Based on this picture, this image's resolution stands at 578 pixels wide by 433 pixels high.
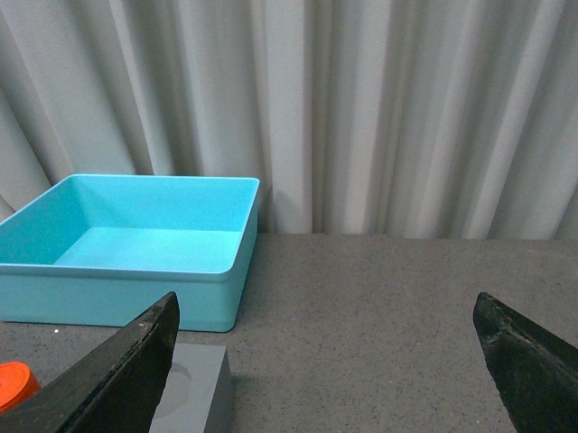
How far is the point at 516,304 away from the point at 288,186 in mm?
364

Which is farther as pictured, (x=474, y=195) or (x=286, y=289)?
(x=474, y=195)

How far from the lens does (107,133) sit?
55.3 cm

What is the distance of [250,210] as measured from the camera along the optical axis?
0.49 meters

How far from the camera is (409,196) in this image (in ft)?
2.05

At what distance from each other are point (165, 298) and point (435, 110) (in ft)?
1.76

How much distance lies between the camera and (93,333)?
1.417ft

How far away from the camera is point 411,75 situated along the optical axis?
529 millimetres

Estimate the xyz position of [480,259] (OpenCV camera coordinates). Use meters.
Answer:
(0.298, 0.060, 0.557)

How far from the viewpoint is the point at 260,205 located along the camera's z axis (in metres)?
0.62

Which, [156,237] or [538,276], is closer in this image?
[538,276]

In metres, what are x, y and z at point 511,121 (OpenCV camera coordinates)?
(0.320, -0.144, 0.514)

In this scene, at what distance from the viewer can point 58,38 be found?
47.4 centimetres

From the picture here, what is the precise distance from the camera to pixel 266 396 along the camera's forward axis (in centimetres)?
36.1

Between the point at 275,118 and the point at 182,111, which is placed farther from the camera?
the point at 182,111

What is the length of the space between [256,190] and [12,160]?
1.296 ft

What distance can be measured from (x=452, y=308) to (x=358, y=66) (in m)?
0.35

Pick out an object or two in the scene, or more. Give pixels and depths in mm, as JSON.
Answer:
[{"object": "round-recess cube", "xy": [194, 397], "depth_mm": 273}, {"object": "orange cylinder", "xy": [13, 383], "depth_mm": 286}, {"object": "box", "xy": [127, 292], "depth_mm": 398}]
